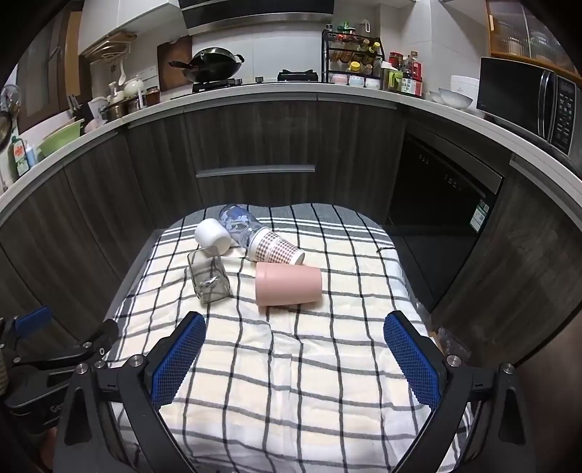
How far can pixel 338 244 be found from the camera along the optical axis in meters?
0.50

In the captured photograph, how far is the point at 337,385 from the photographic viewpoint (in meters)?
0.27

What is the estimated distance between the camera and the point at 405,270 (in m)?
0.94

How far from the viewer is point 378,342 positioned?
320 millimetres

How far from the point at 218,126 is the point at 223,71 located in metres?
0.38

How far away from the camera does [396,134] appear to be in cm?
85.4

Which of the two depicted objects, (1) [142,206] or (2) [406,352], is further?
(1) [142,206]

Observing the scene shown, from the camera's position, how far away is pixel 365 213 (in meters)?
1.15

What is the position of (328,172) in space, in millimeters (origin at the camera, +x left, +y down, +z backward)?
(-158, -367, -1009)

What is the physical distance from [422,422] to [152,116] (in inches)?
52.68

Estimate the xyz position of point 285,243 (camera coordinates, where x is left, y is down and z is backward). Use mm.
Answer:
(18, -12, -417)

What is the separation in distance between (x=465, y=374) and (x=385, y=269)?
0.41 meters

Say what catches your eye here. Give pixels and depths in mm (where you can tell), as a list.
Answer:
- square glass jar (208, 281)
- checked cloth (291, 364): 298 mm
- clear bottle (238, 226)
- wok (215, 66): 780 mm

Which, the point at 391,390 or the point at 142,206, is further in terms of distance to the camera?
the point at 142,206

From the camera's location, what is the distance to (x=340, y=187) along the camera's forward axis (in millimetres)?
1059

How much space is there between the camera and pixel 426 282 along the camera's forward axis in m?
0.75

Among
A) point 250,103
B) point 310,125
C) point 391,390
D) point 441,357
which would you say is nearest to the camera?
point 441,357

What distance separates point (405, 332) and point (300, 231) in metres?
0.46
